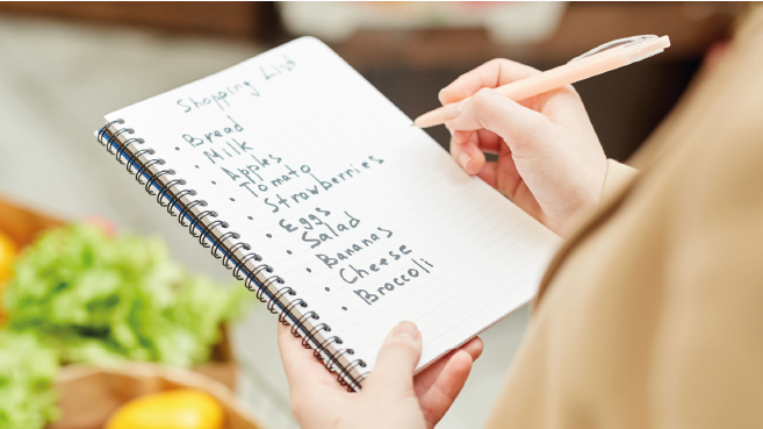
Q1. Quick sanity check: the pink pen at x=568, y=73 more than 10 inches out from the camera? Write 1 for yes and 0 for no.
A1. 1

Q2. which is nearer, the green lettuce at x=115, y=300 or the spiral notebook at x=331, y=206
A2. The spiral notebook.

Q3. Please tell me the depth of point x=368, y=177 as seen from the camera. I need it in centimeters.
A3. 59.5 centimeters.

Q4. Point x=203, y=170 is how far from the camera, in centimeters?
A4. 56.0 centimeters.

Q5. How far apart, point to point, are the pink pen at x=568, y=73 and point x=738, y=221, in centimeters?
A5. 24.9 centimeters.

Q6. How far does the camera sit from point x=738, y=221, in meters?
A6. 0.352 meters.

